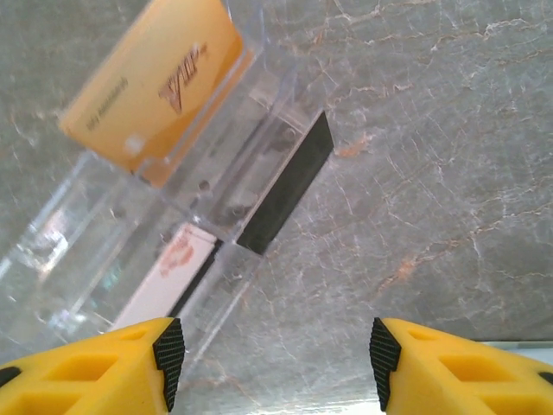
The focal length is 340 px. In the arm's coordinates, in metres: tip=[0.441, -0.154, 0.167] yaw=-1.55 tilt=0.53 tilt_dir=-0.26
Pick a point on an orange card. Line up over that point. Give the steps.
Orange card: pixel (151, 81)
Spot straight below the gripper: (245, 270)
Offset right in the picture ≈ -0.045 m
Offset up in the picture ≈ 0.092 m
Picture right, in the arm's axes = (cos(yaw), sin(yaw)) = (cos(-1.55), sin(-1.55)) = (0.021, -1.000)
Picture up, in the arm's axes = (-sin(yaw), cos(yaw)) = (1.000, 0.021)
Move = offset right × picture right + offset up × picture up = -0.045 × (0.021, -1.000) + 0.092 × (1.000, 0.021) = (0.091, 0.047) m
Goal = tip + move = (0.441, -0.154) + (0.091, 0.047) = (0.532, -0.107) m
Distance to move = √(0.091² + 0.047²) = 0.102 m
Lined up before the move (within 0.02 m)? 0.102 ≥ 0.02, so no
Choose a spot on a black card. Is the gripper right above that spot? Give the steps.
Black card: pixel (286, 186)
Spot straight below the gripper: (245, 270)
Offset right in the picture ≈ 0.023 m
Offset up in the picture ≈ 0.056 m
Picture right, in the arm's axes = (cos(yaw), sin(yaw)) = (cos(-1.55), sin(-1.55)) = (0.021, -1.000)
Picture up, in the arm's axes = (-sin(yaw), cos(yaw)) = (1.000, 0.021)
Move = offset right × picture right + offset up × picture up = 0.023 × (0.021, -1.000) + 0.056 × (1.000, 0.021) = (0.056, -0.022) m
Goal = tip + move = (0.441, -0.154) + (0.056, -0.022) = (0.497, -0.176) m
Distance to move = √(0.056² + (-0.022)²) = 0.060 m
Lined up (within 0.02 m)? 0.060 ≥ 0.02, so no
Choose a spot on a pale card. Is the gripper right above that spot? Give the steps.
Pale card: pixel (168, 277)
Spot straight below the gripper: (245, 270)
Offset right in the picture ≈ -0.044 m
Offset up in the picture ≈ 0.005 m (as if seen from straight overhead; perspective puts the point's pixel below the landing spot)
Picture right, in the arm's axes = (cos(yaw), sin(yaw)) = (cos(-1.55), sin(-1.55)) = (0.021, -1.000)
Picture up, in the arm's axes = (-sin(yaw), cos(yaw)) = (1.000, 0.021)
Move = offset right × picture right + offset up × picture up = -0.044 × (0.021, -1.000) + 0.005 × (1.000, 0.021) = (0.004, 0.044) m
Goal = tip + move = (0.441, -0.154) + (0.004, 0.044) = (0.445, -0.110) m
Distance to move = √(0.004² + 0.044²) = 0.044 m
Lined up (within 0.02 m)? 0.044 ≥ 0.02, so no
